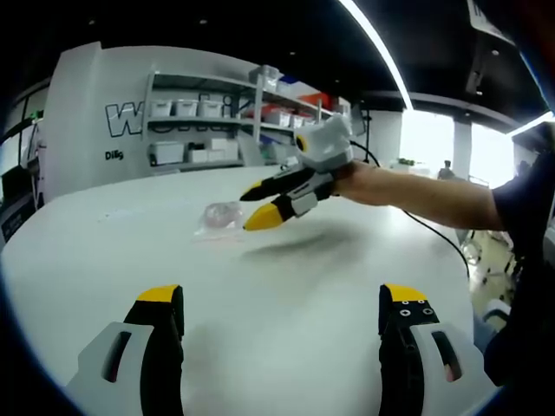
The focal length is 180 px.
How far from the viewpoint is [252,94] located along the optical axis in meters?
2.307

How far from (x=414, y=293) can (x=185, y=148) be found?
251.3 centimetres

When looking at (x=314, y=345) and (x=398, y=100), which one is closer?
(x=314, y=345)

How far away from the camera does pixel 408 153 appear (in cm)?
389.7

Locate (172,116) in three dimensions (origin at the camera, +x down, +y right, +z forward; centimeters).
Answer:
(-99.4, -117.3, 151.6)

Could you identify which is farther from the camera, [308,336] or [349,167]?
[349,167]

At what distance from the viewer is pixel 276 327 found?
5.42 inches

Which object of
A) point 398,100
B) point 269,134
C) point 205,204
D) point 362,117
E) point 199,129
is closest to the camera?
point 205,204

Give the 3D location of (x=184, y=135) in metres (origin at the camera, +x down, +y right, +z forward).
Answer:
(-0.964, -1.273, 2.007)

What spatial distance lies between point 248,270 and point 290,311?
0.078 m

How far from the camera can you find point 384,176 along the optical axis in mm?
248

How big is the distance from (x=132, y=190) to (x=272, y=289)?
28.04 inches

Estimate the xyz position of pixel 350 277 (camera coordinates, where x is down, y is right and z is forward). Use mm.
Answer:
(84, 85, 206)

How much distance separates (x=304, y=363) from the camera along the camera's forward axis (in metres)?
0.102

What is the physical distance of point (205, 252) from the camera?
0.787 ft

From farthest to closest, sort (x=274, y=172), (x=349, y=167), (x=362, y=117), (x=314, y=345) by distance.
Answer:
(x=362, y=117), (x=274, y=172), (x=349, y=167), (x=314, y=345)

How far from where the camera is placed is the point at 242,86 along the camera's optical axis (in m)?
1.980

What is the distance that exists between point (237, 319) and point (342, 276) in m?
0.136

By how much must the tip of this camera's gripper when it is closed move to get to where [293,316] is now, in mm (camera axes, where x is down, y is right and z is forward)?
(49, 13, 26)

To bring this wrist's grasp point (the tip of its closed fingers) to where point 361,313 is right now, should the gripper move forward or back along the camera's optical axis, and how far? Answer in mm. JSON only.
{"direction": "forward", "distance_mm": 26}

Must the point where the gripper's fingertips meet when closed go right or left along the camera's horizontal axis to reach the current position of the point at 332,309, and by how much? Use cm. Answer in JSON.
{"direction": "right", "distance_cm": 5.2}

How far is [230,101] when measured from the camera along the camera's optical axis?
229.0cm

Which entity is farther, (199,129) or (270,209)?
(199,129)

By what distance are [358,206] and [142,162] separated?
7.806ft

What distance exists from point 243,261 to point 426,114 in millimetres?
5492

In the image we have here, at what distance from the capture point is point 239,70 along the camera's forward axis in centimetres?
226.5

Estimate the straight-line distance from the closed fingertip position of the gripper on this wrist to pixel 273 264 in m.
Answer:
0.107
